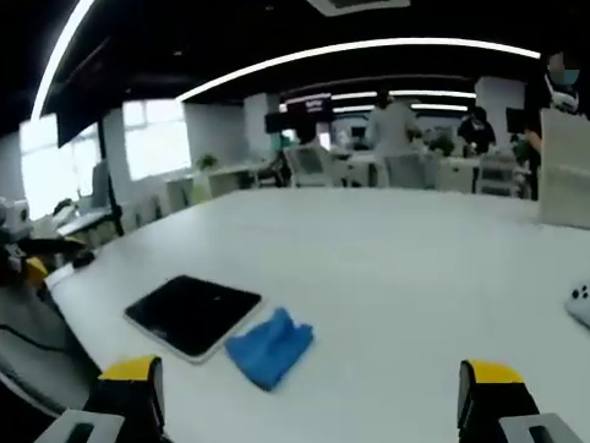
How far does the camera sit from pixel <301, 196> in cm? Approx. 113.4 centimeters.
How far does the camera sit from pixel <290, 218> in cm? Approx. 82.5 centimeters.
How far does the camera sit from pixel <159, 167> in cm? Approx. 478.1 centimeters.
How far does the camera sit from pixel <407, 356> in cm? Approx. 24.3 centimeters.
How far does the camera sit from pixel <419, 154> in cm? Approx. 168.5 centimeters.
